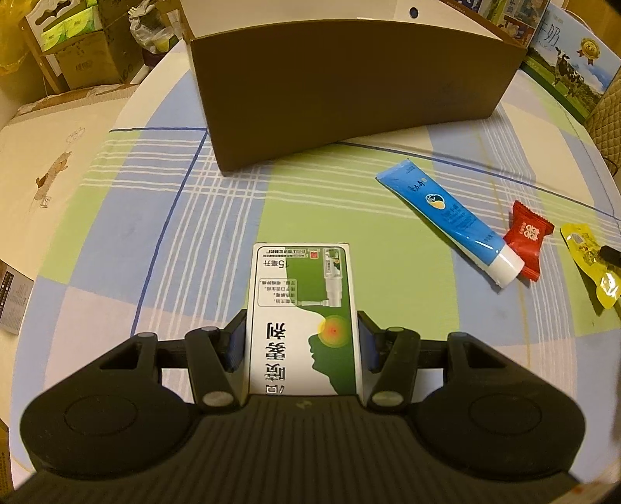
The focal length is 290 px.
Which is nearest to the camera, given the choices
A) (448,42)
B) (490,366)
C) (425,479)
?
(425,479)

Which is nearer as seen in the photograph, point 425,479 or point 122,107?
point 425,479

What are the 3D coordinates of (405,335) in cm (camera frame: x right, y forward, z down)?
(3.6, 9.3, 3.1)

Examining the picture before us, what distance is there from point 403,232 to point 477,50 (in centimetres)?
18.7

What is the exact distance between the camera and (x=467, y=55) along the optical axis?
7.25 inches

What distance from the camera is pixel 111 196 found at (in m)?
0.210

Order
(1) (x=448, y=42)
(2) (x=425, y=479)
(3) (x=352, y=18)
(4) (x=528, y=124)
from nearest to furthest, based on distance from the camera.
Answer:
(2) (x=425, y=479), (1) (x=448, y=42), (4) (x=528, y=124), (3) (x=352, y=18)

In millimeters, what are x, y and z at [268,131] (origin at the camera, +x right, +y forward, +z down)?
(-26, 202, -85)

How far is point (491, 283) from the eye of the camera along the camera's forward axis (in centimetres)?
19.1

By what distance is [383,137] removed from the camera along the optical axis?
25.4cm

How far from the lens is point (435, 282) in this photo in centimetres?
19.0

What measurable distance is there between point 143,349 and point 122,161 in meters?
0.225

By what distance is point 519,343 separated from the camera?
0.550 ft

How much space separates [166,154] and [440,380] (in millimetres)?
281

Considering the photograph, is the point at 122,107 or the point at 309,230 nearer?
the point at 309,230

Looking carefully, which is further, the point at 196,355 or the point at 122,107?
the point at 122,107

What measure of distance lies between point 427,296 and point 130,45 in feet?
4.013

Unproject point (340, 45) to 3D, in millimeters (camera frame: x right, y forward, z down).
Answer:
(24, 152, -128)

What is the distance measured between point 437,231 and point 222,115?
0.588ft

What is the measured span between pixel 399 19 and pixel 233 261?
456 millimetres

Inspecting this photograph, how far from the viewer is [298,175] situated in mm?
228

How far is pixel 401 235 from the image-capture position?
207 mm

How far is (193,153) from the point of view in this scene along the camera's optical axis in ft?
0.767
